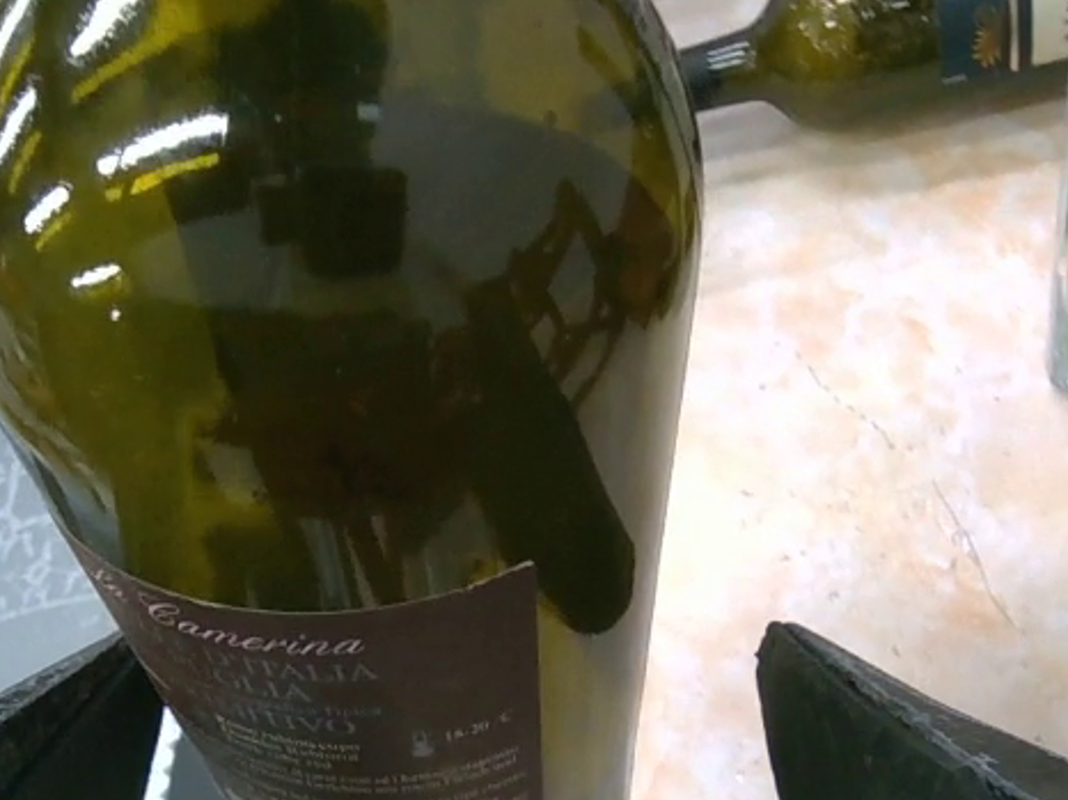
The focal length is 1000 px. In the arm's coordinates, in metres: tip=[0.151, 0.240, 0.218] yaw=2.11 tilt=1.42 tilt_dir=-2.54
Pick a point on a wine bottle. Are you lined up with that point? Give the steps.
Wine bottle: at (308, 177)
Where the gripper would land if lowered vertically: (462, 647)
Gap right in the image ~ 0.024 m (measured parallel to the ground, though from here the point appears left of the landing spot)
Gap up in the image ~ -0.004 m
Image right, in the arm's axes = (cos(yaw), sin(yaw)) = (cos(2.11), sin(2.11)) = (-0.513, 0.858)
Image up, in the arm's axes = (-sin(yaw), cos(yaw)) = (-0.858, -0.513)
Move = gap right * image right + gap up * image up = 0.024 * (-0.513, 0.858) + (-0.004) * (-0.858, -0.513) = (-0.009, 0.023) m
Target = tip + move = (0.151, 0.240) + (-0.009, 0.023) = (0.142, 0.263) m
Length of the move = sqrt((-0.009)**2 + 0.023**2) = 0.025 m
Lined up (within 0.02 m)? 0.025 >= 0.02, so no
